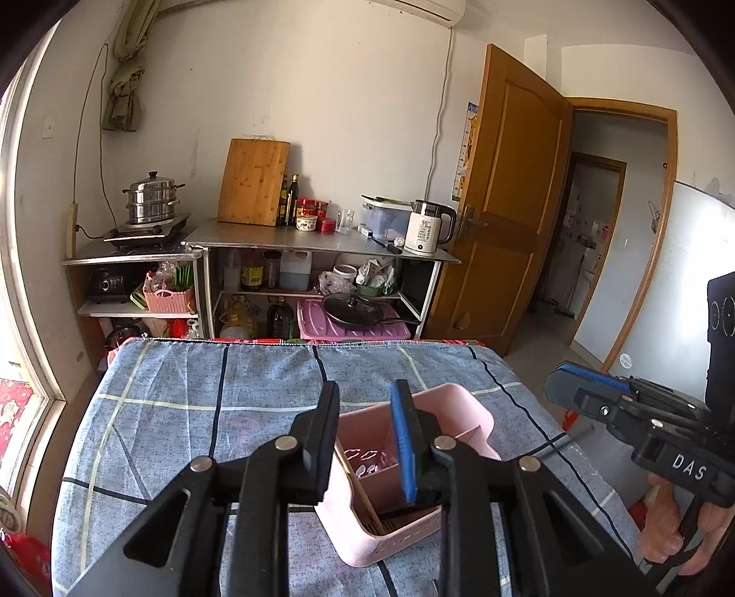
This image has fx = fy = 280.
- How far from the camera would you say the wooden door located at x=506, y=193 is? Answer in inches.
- 50.3 in.
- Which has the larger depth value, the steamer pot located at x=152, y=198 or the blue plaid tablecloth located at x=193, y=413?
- The steamer pot.
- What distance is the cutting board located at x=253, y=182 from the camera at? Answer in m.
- 1.199 m.
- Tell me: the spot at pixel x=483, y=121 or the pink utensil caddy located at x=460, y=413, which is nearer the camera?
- The pink utensil caddy located at x=460, y=413.
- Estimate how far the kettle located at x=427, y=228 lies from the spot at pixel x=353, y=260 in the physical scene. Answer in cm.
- 55.0 cm.
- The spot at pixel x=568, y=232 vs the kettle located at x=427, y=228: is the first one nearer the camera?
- Nope.
